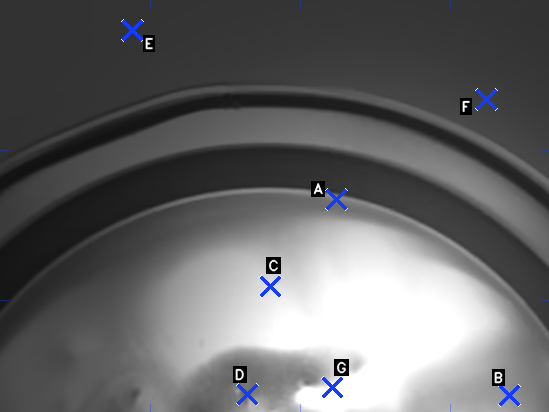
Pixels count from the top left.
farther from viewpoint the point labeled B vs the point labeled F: the point labeled F
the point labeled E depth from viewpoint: 366 millimetres
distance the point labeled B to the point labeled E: 284 millimetres
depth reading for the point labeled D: 134 millimetres
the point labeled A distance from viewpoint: 149 millimetres
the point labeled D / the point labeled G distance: 16 millimetres
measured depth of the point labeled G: 134 millimetres
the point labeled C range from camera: 142 millimetres
